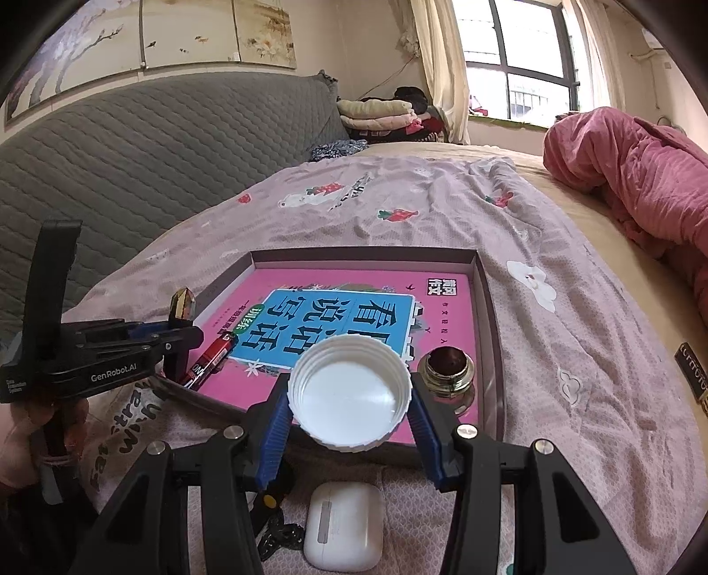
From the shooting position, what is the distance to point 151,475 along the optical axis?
0.161 ft

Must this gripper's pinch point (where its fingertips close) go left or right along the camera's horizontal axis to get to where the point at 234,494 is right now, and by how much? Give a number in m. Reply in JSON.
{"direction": "left", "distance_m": 0.030}

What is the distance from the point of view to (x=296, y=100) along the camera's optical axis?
1.105 metres

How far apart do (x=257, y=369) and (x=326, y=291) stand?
0.121 m

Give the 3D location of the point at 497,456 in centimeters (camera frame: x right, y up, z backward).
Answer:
(4.2, -4.2, -6.1)

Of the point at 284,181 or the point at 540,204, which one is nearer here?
the point at 540,204

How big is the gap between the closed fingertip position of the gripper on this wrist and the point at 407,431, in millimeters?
61

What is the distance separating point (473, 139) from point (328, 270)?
8.885 ft

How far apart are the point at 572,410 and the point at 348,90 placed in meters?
2.773

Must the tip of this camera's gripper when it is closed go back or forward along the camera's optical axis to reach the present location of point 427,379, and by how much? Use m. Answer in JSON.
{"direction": "forward", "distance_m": 0.027}

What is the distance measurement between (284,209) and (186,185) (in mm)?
424

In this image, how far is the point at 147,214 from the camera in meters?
0.573

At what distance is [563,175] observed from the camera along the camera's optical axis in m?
0.608

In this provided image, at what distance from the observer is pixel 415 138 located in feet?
5.053

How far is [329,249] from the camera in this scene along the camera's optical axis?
330mm

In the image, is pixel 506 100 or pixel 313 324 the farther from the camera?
pixel 506 100

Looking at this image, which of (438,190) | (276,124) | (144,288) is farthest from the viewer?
(276,124)

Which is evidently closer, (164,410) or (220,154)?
(164,410)

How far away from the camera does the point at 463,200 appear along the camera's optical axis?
488 mm

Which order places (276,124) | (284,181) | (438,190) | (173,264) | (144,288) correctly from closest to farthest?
(144,288) → (173,264) → (438,190) → (284,181) → (276,124)

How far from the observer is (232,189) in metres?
0.851

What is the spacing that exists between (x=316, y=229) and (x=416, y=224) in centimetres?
16.8

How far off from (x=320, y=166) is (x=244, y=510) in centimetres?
100.5

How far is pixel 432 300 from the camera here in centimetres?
26.2

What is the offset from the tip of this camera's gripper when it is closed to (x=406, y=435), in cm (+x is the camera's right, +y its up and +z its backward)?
(3.3, -4.3, -2.7)

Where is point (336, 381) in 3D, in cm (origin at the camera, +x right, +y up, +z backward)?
(-0.7, -3.1, -11.6)

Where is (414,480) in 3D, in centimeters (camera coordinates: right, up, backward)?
(3.8, -10.2, -13.7)
